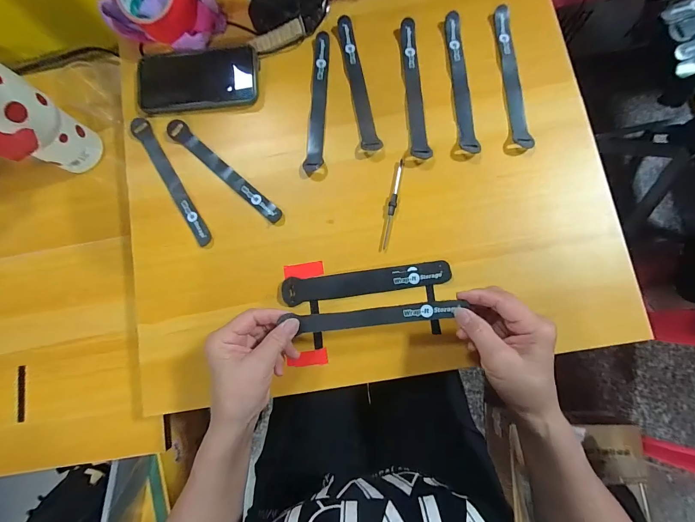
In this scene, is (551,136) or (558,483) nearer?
(558,483)

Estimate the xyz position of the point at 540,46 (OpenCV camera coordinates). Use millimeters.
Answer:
(248, -275, 410)

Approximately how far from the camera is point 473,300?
12.42 inches

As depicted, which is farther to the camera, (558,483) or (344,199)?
(344,199)

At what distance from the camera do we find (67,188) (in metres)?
0.49

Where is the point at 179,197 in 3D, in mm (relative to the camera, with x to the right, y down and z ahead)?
(-220, -84, 420)

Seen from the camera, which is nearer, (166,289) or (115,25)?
(166,289)

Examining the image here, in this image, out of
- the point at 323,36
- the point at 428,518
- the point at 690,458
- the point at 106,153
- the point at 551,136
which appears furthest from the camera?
the point at 690,458

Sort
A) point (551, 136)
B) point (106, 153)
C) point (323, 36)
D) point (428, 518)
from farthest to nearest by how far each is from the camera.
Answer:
1. point (106, 153)
2. point (323, 36)
3. point (551, 136)
4. point (428, 518)

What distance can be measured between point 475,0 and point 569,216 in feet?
1.02

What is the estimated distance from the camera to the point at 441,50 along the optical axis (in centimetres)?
42.2

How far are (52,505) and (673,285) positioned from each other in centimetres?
134.2

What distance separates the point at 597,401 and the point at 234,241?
3.156 feet

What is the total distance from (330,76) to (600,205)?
37.1 centimetres

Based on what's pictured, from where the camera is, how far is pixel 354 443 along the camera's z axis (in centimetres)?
42.9

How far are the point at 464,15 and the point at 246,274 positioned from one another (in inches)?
17.45

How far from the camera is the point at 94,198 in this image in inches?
19.67

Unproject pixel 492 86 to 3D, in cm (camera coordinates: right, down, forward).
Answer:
(18.5, -22.3, 40.8)

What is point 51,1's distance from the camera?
0.52m

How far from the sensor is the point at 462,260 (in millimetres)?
380

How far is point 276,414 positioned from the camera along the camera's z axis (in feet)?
1.45

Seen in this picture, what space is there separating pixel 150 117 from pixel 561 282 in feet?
1.86

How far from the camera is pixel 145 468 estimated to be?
705 millimetres
